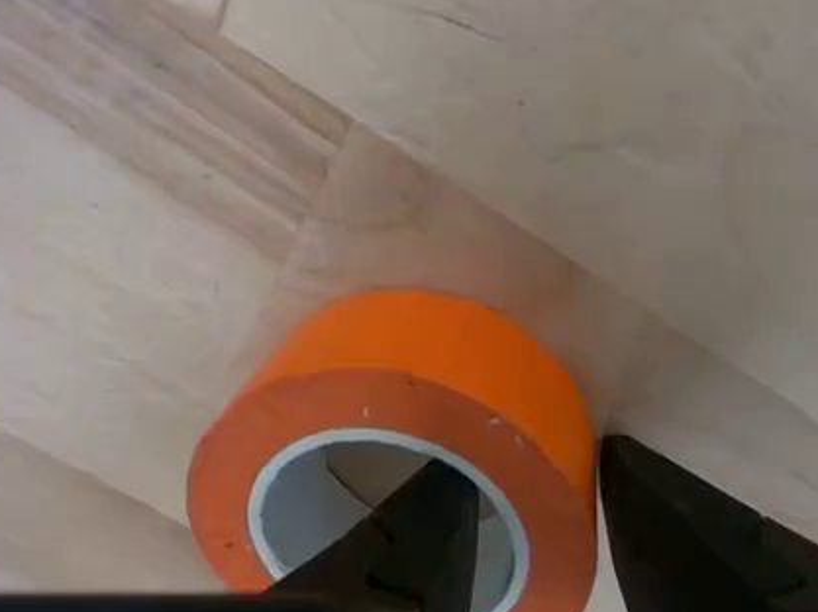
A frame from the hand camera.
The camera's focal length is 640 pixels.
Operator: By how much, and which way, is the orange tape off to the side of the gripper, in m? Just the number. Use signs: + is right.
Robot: -0.019
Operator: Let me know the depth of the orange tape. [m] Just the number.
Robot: 0.079
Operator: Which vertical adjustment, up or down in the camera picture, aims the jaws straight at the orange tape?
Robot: up
